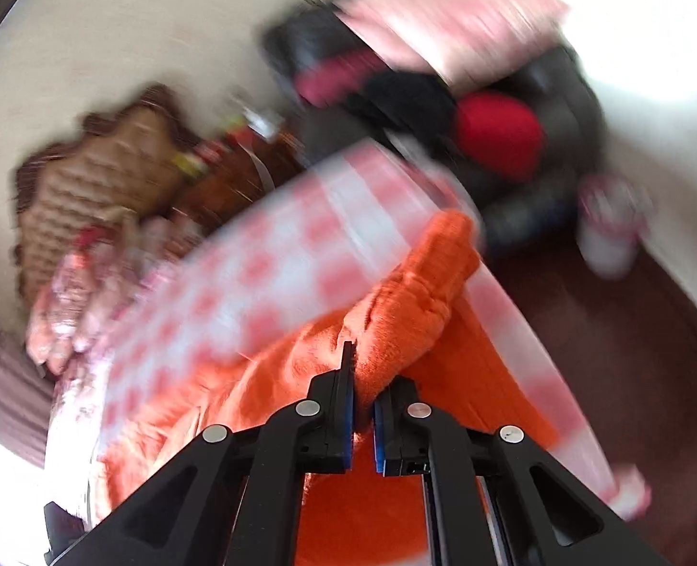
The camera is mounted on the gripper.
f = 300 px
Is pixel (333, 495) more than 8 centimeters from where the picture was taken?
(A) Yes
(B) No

(A) Yes

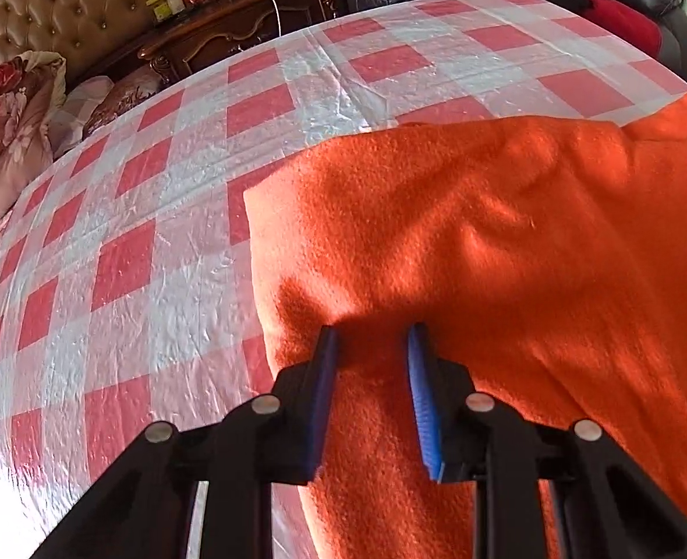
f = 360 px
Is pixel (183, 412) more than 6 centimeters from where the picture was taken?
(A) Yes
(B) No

(A) Yes

